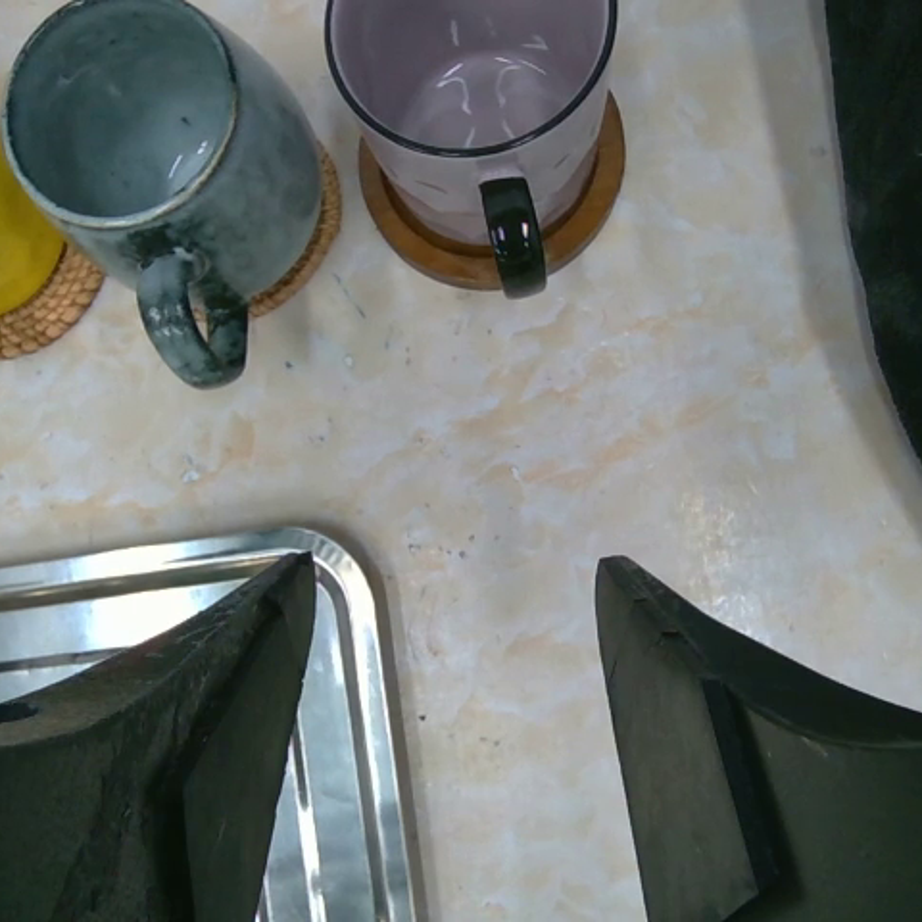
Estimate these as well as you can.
Horizontally, the woven coaster at pixel (x=45, y=317) is offset from the gripper to the left.
The gripper's remaining advance to be level with the woven coaster at pixel (x=45, y=317) is 18.1 cm.
The hand is nearer to either the brown coaster at pixel (x=456, y=264) or the pale purple cup at pixel (x=477, y=97), and that one is the brown coaster.
Relative to the end effector, the grey cup at pixel (x=152, y=133) falls on the left.
